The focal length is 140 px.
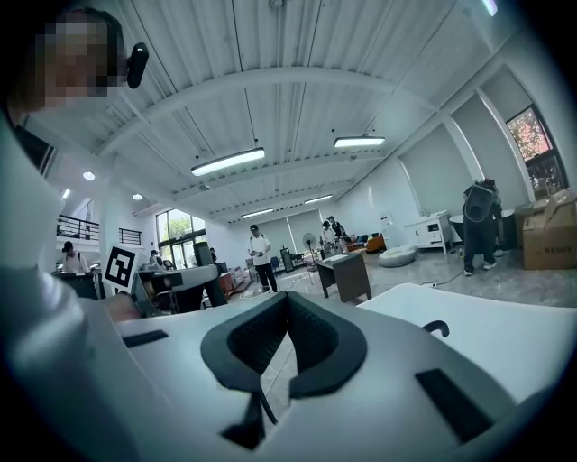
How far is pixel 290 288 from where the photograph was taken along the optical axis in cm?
337.7

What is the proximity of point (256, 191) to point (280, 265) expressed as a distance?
10.300 feet

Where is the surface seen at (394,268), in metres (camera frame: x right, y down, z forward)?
(2.204, 0.879, 2.453)

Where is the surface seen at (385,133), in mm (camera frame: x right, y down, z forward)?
(2145, -2120, 2390)

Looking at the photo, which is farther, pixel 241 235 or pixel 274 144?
pixel 241 235

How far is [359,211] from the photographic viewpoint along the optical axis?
4.952 meters

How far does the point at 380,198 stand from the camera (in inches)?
152.01

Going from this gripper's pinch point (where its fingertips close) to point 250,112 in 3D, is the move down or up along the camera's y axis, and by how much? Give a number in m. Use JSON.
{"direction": "up", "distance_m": 1.558}

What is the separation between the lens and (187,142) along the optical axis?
1505 millimetres

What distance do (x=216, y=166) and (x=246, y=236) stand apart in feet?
13.082

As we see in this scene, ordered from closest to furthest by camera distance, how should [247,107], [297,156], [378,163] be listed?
[247,107] < [297,156] < [378,163]

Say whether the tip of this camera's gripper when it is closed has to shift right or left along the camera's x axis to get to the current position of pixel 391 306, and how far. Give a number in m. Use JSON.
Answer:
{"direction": "right", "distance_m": 0.744}

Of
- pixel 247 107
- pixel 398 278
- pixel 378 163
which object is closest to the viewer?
pixel 247 107

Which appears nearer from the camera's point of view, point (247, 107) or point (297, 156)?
point (247, 107)

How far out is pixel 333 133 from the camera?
2.231m

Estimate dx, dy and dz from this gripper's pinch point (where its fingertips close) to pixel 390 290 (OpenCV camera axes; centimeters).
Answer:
(80.0, 44.7, 78.5)

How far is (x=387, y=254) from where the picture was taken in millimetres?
2903

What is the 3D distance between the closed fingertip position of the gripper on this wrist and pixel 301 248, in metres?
5.166

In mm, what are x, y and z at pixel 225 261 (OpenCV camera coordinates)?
(-2769, 1446, 5418)

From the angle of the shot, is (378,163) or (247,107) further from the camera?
(378,163)

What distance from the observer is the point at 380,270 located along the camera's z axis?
2.680 metres

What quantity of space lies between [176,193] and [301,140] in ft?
9.574

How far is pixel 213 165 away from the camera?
1.769 meters

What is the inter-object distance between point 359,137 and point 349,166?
6.089 feet

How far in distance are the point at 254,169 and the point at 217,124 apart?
4.358ft

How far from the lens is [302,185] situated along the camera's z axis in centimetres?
435.6

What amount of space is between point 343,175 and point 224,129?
12.680 feet
